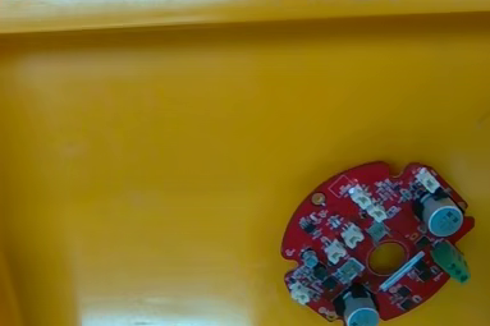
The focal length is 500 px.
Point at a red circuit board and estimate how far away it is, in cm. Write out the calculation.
Location: (326, 223)
Endpoints: (313, 309), (436, 173)
Span in the image = sqrt((436 - 313)^2 + (309 - 173)^2) = 183 px
Actual span: about 9.2 cm
Distance = focal length * actual span / span in the image = 500 * 9.2 / 183 = 25.1 cm
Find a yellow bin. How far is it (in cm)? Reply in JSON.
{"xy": [188, 9], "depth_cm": 15.5}
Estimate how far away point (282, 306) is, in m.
0.260
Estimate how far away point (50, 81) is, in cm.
22.2
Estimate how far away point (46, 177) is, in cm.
23.6
